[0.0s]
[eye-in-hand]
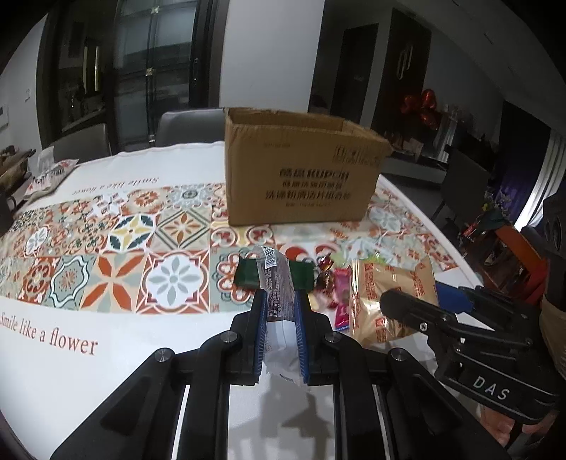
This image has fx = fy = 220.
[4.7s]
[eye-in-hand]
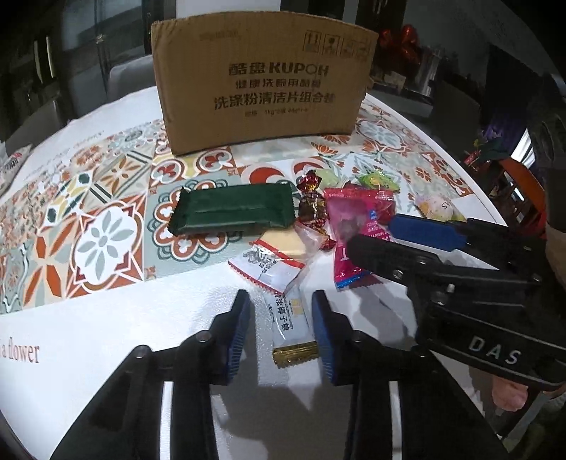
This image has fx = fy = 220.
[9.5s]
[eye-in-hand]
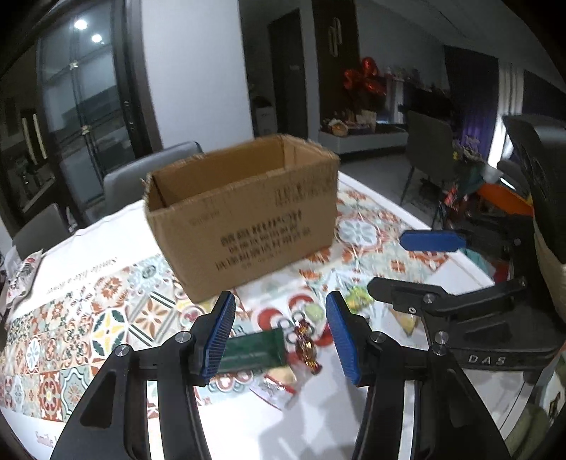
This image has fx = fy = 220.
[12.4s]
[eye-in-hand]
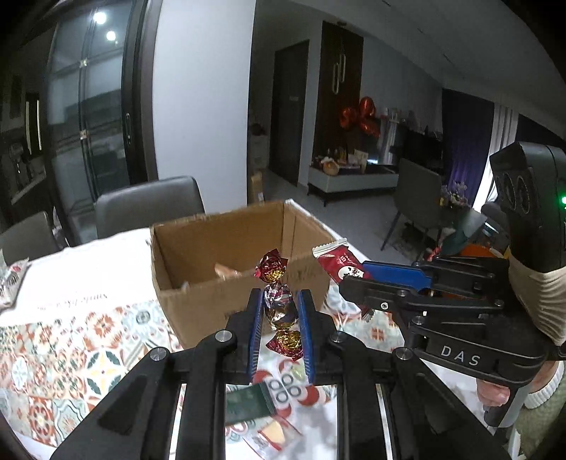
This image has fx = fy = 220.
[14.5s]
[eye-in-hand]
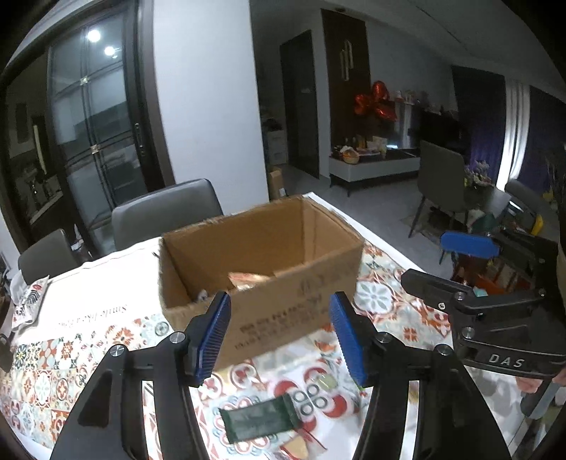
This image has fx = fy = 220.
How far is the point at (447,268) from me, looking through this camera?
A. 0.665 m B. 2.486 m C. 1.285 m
C
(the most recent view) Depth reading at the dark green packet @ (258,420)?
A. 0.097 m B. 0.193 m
B
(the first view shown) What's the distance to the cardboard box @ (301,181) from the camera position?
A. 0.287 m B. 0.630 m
A
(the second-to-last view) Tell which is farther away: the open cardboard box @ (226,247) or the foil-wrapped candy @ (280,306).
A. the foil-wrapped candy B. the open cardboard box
B
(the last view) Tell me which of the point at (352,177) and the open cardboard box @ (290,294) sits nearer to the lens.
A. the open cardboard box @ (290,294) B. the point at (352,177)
A
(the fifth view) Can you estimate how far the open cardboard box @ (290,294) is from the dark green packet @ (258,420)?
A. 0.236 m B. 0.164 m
B
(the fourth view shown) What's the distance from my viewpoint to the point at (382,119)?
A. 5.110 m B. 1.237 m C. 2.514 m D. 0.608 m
C
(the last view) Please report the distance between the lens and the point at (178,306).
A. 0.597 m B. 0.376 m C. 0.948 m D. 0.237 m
D
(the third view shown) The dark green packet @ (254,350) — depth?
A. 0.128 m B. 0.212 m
B
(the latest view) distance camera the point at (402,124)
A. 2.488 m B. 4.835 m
A
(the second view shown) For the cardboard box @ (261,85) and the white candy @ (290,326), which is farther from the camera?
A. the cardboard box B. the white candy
A
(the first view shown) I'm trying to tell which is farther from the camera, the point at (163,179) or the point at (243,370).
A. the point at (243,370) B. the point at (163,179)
B
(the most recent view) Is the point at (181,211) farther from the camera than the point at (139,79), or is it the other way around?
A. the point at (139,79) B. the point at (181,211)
A
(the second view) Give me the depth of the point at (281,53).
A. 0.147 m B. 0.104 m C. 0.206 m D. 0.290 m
A
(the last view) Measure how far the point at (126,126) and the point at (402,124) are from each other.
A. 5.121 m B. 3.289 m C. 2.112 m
B
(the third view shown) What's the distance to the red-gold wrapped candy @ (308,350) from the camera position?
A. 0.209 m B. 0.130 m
A
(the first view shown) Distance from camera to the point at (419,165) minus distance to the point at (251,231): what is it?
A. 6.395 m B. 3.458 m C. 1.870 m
C
